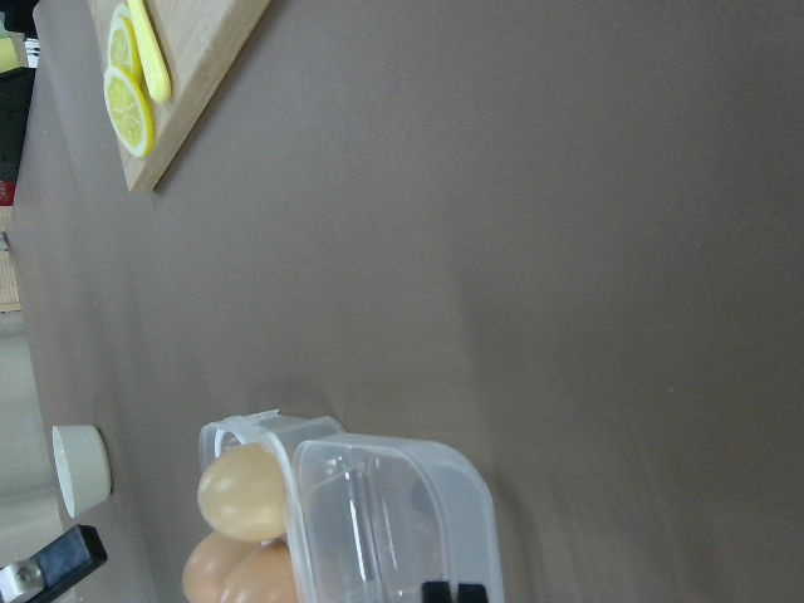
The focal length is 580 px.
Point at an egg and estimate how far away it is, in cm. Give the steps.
Pixel: (241, 489)
Edges: (232, 449), (250, 541)
Span in pixels = √((250 - 232)² + (541 - 449)²) = 94 px
True span ≈ 4.0 cm
Distance from the camera = focal length · true span / span in pixels = 580 · 4.0 / 94 = 24.7 cm
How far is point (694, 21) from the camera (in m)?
0.129
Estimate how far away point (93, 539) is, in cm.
29.8
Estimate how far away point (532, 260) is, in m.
0.173
